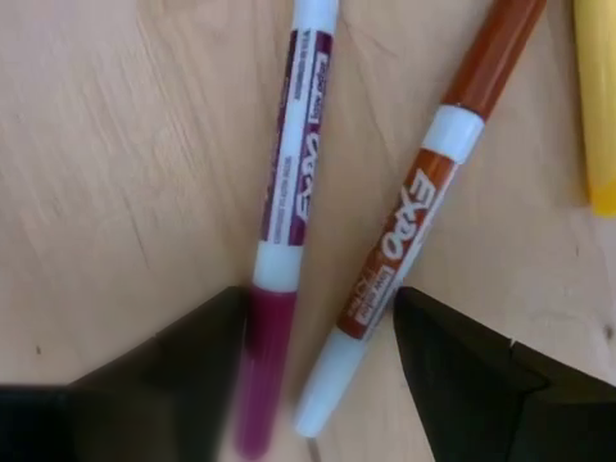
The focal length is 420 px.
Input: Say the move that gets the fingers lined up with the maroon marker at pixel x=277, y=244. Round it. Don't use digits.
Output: One centimetre to the left and two centimetres up.
